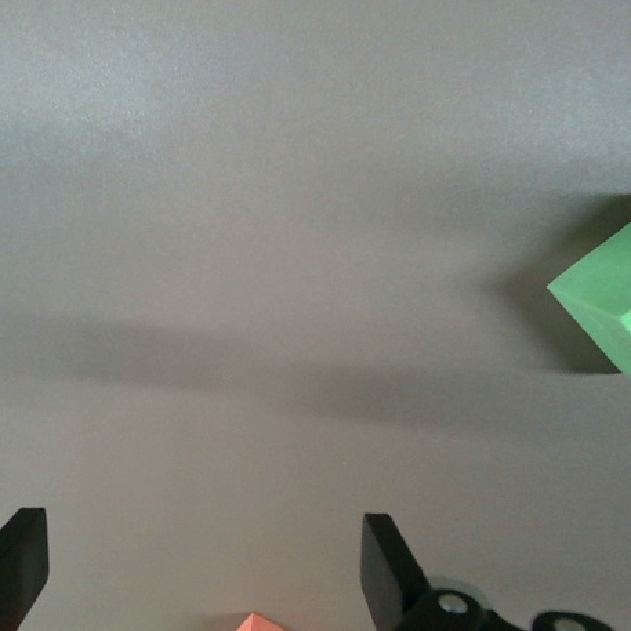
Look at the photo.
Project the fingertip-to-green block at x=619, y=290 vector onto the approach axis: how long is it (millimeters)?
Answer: About 45 mm
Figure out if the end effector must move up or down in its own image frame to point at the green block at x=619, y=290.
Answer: Up
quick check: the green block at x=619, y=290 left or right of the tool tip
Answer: Right
